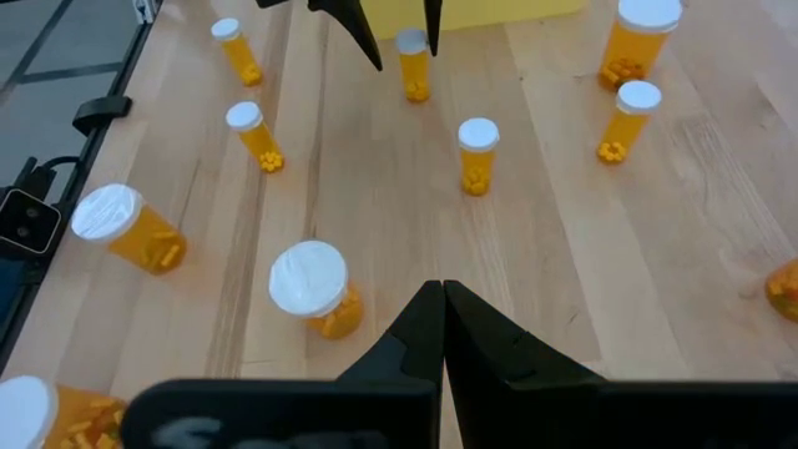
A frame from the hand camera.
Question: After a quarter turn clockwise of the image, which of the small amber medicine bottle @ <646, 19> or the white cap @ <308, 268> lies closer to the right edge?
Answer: The small amber medicine bottle

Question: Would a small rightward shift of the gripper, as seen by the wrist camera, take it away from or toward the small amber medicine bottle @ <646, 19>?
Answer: Toward

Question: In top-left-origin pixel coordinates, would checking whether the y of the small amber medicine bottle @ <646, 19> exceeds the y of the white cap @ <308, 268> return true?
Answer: No

